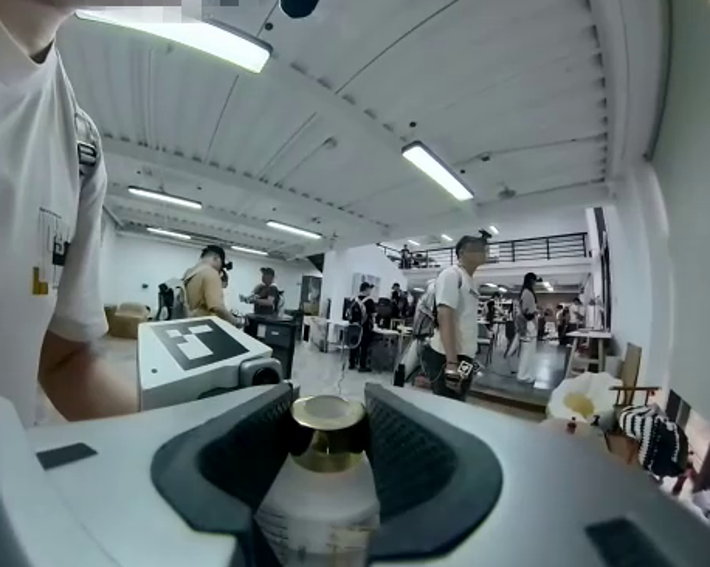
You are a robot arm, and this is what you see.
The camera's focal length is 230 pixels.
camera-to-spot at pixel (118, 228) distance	3.62 m
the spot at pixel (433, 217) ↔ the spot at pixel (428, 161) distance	2.17 m
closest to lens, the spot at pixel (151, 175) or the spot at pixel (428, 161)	the spot at pixel (428, 161)
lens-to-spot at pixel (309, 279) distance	5.15 m
